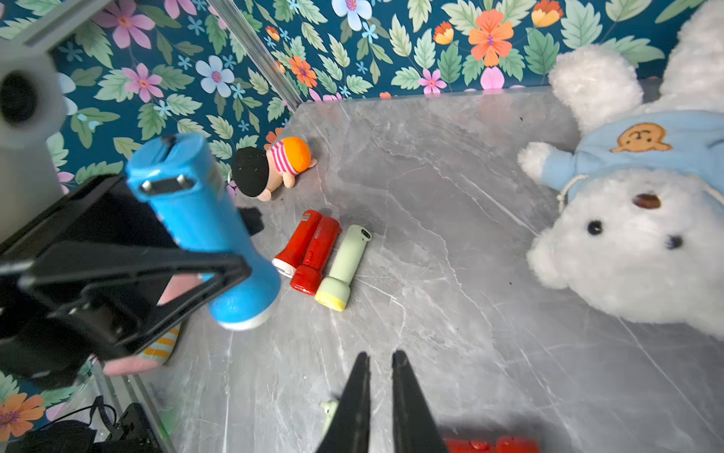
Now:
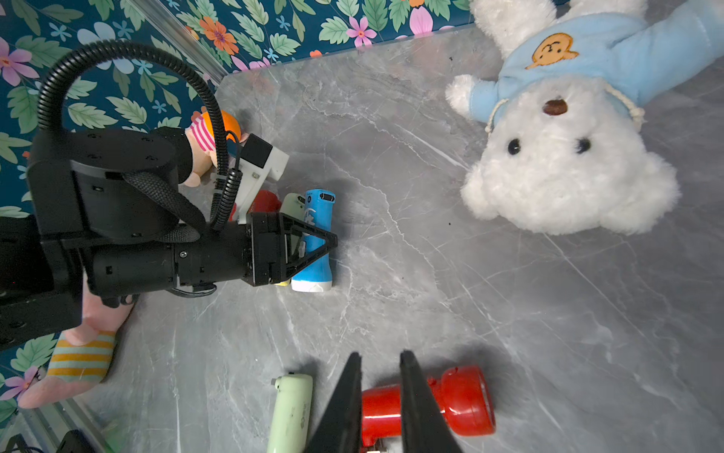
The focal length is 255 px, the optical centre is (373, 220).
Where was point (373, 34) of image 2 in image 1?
[443, 85]
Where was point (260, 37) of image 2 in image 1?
[338, 77]
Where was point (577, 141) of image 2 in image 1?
[669, 237]
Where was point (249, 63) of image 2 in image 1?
[323, 96]
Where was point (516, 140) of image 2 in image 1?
[598, 222]
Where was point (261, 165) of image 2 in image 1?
moved
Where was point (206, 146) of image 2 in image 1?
[281, 167]
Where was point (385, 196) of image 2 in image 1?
[445, 243]
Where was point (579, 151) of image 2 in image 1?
[670, 247]
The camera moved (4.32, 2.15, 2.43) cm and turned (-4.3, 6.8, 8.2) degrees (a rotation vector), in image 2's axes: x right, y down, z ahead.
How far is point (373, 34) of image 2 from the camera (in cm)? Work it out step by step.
Match in image 1: (443, 85)
Lens distortion: small, but non-square pixels can throw off triangulation
Depth by eye ~ 48.3 cm
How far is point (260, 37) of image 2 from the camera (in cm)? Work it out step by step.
Match in image 1: (338, 77)
Lens distortion: small, but non-square pixels can throw off triangulation
Depth by eye ~ 57.0 cm
